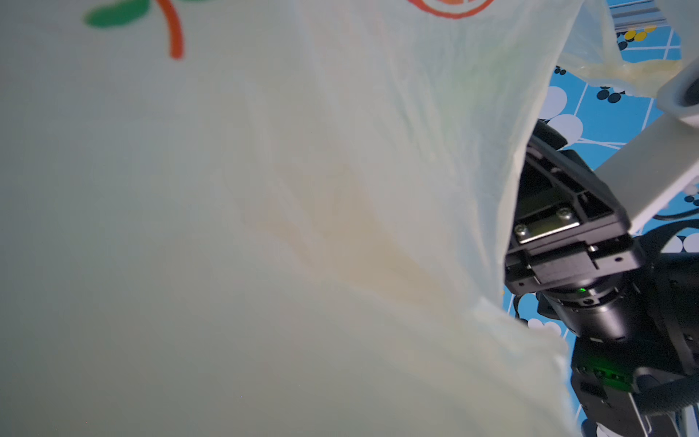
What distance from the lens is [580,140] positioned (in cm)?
60.2

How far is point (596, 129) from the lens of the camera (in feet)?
1.913

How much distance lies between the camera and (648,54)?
525mm

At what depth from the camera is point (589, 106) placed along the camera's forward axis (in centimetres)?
59.1

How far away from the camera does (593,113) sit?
1.920 feet

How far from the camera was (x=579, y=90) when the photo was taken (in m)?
0.600

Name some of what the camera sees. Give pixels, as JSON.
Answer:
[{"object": "plastic bag", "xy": [265, 227]}]
